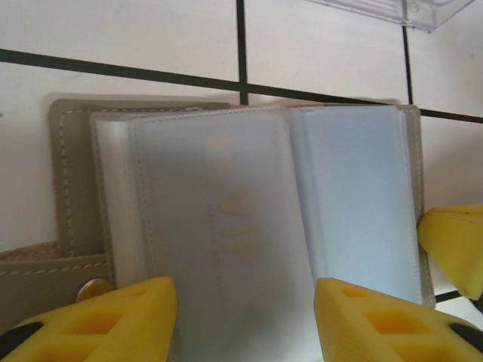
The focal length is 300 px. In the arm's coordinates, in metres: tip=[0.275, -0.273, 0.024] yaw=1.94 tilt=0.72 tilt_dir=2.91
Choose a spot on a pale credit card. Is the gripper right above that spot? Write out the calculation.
Pale credit card: at (230, 212)
Spot straight below the gripper: (234, 286)
Gap right in the image ~ -0.001 m
Gap up in the image ~ 0.024 m
Image right, in the arm's axes = (cos(yaw), sin(yaw)) = (cos(1.94), sin(1.94)) = (-0.361, 0.933)
Image up, in the arm's axes = (-sin(yaw), cos(yaw)) = (-0.933, -0.361)
Move = gap right * image right + gap up * image up = -0.001 * (-0.361, 0.933) + 0.024 * (-0.933, -0.361) = (-0.022, -0.010) m
Target = tip + move = (0.275, -0.273) + (-0.022, -0.010) = (0.253, -0.283) m
Length of the move = sqrt((-0.022)**2 + (-0.010)**2) = 0.024 m
Lined up (within 0.02 m)? 0.024 >= 0.02, so no
